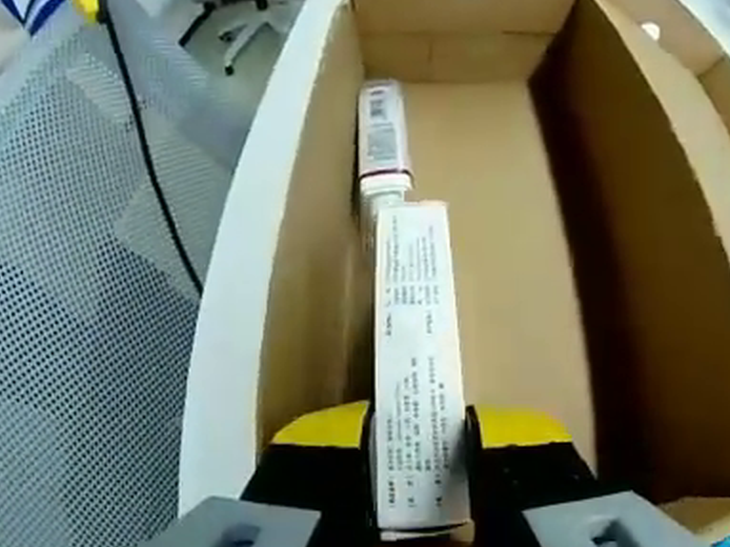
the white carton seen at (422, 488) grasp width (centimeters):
2.7
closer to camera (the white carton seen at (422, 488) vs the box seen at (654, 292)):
white carton
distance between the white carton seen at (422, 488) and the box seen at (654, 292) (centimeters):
12.7
